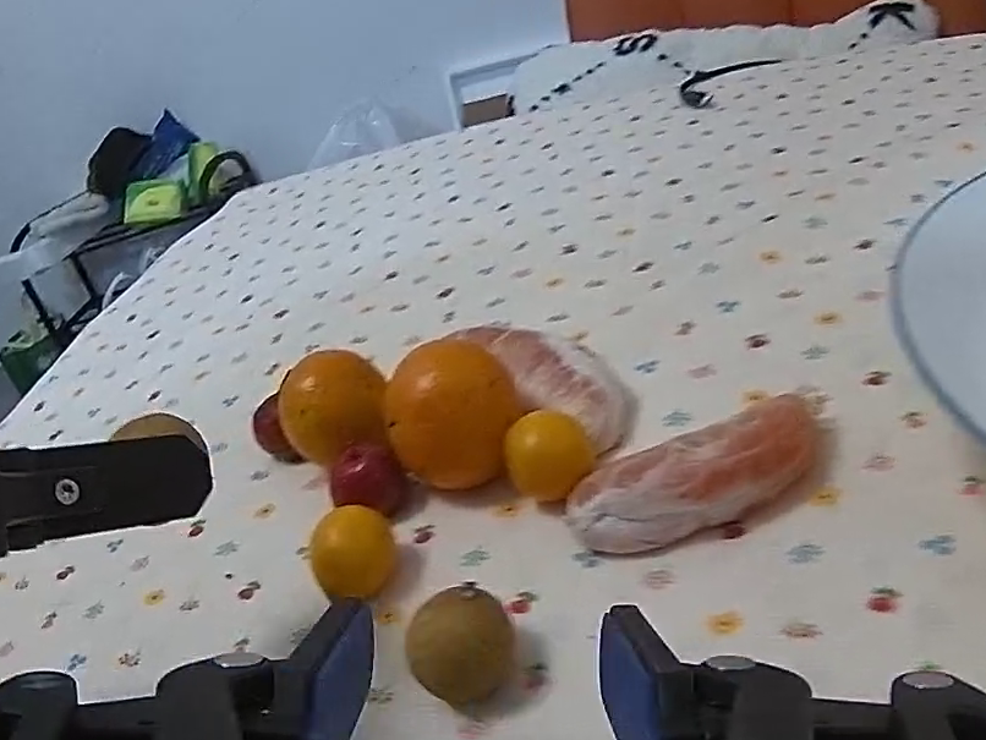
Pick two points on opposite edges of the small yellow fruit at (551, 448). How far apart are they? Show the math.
Physical size ≈ 2.5 cm
Endpoints: (514, 486), (578, 422)
Apparent size = √((578 − 514)² + (486 − 422)²) = 91 px
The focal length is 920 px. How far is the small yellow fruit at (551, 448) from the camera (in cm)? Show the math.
Depth = focal length × physical size ÷ apparent size = 920 × 2.5 ÷ 91 = 25.3 cm
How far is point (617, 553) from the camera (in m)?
0.229
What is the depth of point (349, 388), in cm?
28.8
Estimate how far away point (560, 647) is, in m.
0.211
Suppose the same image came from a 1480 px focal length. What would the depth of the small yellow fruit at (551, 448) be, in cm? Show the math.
Depth = focal length × physical size ÷ apparent size = 1480 × 2.5 ÷ 91 = 40.7 cm
